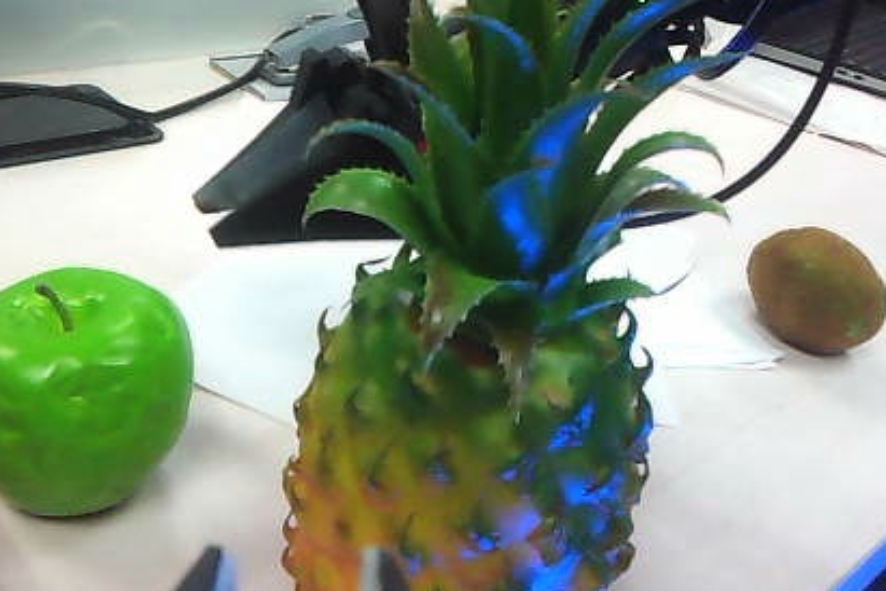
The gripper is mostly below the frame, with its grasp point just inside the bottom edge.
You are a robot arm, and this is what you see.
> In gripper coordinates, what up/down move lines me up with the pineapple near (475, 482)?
Down: 10.3 cm.
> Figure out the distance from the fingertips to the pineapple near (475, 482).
15.2 cm.
